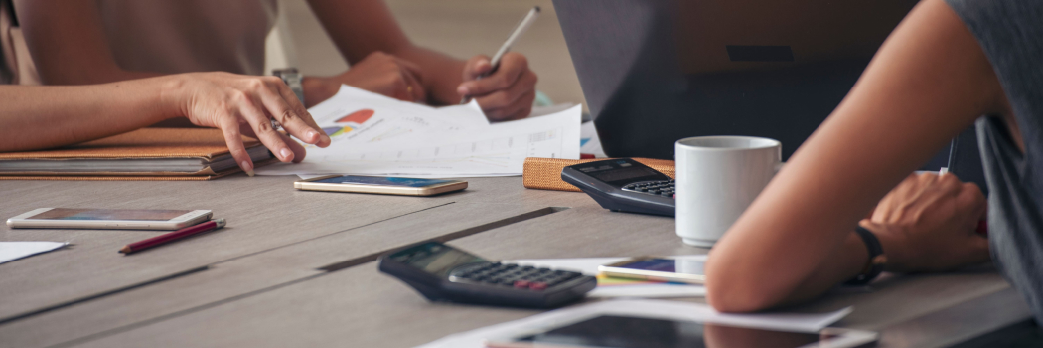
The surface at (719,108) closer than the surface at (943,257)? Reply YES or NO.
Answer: NO
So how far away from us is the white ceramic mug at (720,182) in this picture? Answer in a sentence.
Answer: The camera is 37.9 in from the white ceramic mug at (720,182).
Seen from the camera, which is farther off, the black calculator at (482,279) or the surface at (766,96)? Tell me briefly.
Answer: the surface at (766,96)
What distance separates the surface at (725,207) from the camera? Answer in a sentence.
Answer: The depth is 37.9 in.
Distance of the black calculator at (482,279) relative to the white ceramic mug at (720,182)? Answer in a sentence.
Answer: The distance is about 9.1 in.
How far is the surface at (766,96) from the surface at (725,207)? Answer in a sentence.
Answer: I'd say 9.0 in.
